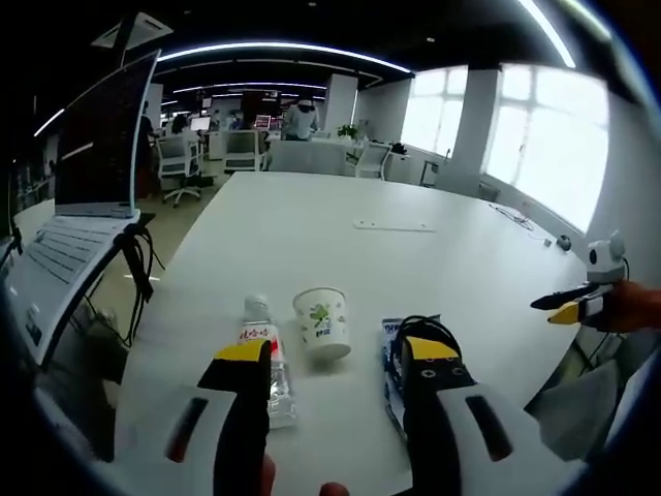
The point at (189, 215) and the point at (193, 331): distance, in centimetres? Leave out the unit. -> 251.7
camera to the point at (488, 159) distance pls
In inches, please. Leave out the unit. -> 92.4
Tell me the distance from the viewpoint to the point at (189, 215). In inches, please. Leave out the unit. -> 85.0
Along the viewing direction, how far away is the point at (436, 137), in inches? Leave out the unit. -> 131.3
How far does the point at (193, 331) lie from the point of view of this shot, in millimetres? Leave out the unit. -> 244
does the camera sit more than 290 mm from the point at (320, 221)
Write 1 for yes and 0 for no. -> 1
